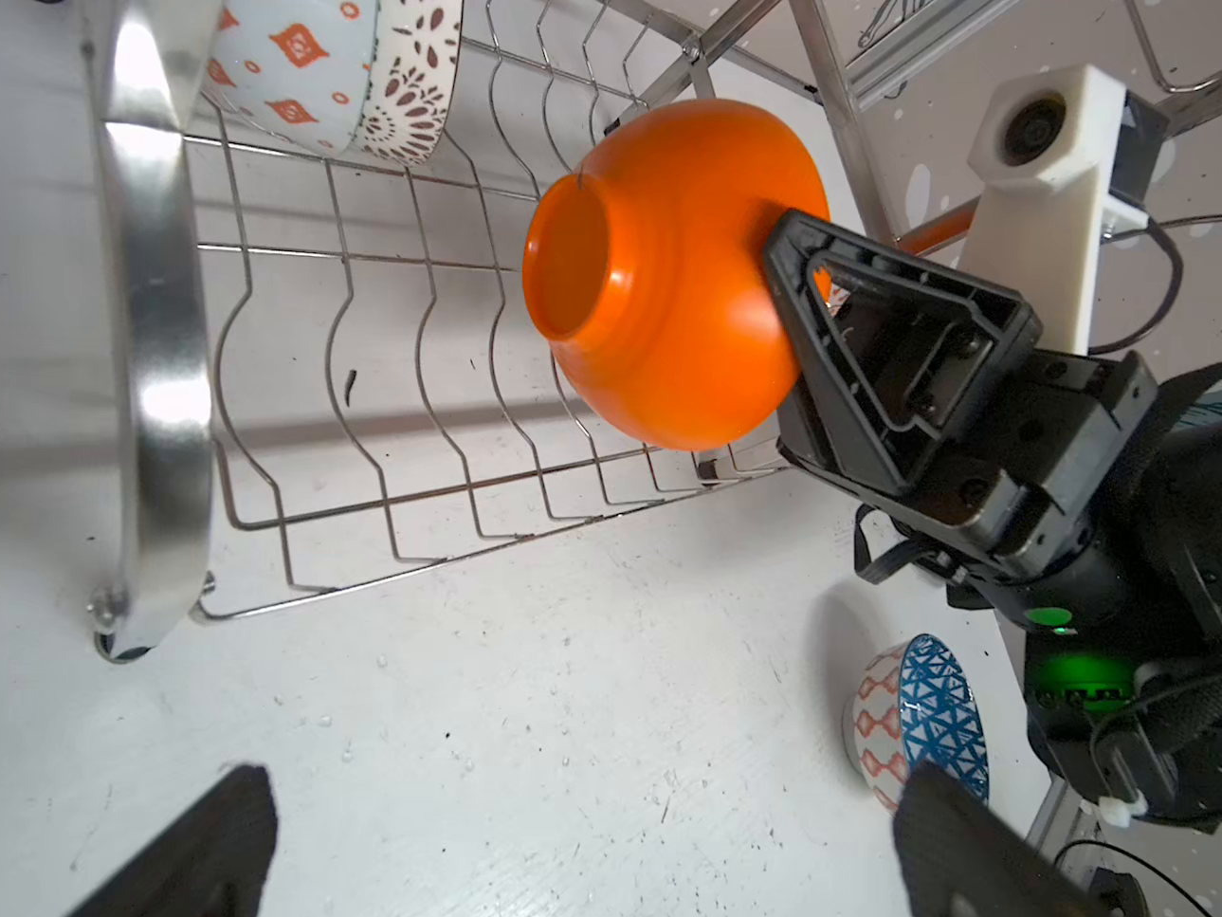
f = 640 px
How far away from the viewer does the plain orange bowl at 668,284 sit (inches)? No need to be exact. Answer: 7 inches.
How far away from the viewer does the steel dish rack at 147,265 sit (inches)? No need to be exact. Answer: 4 inches.
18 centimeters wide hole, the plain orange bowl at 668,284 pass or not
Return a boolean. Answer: True
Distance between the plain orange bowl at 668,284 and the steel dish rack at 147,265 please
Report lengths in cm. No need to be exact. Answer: 12 centimeters.
